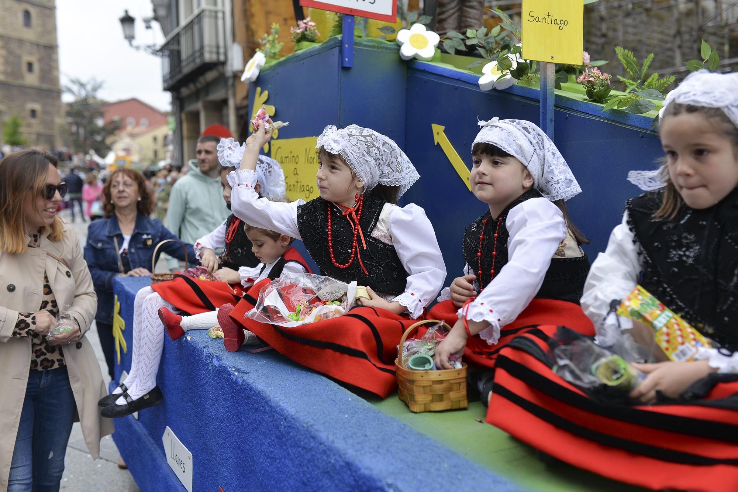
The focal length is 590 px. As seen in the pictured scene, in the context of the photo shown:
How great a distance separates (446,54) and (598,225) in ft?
6.46

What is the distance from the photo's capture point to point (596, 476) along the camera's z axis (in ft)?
4.89

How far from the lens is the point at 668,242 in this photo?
1579mm

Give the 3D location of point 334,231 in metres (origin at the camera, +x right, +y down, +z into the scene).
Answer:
(-0.15, -0.06, 2.62)

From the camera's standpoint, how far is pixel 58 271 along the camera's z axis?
10.1ft

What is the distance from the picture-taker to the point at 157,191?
14914 mm

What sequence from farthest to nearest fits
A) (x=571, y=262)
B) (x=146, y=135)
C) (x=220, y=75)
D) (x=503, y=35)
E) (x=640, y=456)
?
(x=146, y=135) → (x=220, y=75) → (x=503, y=35) → (x=571, y=262) → (x=640, y=456)

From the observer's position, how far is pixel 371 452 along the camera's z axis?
1435 mm

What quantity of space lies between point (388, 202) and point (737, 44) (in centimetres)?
1132

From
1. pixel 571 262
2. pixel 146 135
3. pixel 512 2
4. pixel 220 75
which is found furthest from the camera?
pixel 146 135

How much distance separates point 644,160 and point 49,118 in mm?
54636

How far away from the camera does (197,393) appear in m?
2.57

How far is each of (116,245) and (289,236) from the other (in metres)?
2.09

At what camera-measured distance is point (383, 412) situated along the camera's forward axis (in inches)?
73.7

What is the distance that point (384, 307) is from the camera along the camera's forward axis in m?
2.41

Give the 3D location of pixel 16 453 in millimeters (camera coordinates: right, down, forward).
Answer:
(-1719, 1013, 2887)

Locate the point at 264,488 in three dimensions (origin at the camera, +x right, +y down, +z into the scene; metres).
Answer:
(-0.33, 0.77, 1.87)

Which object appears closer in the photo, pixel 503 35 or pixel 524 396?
pixel 524 396

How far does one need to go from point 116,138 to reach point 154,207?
4832 cm

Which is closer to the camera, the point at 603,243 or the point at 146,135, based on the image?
the point at 603,243

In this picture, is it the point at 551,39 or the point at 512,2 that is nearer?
the point at 551,39

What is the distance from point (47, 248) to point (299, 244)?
1802mm

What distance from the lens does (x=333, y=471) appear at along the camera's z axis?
1.47 meters
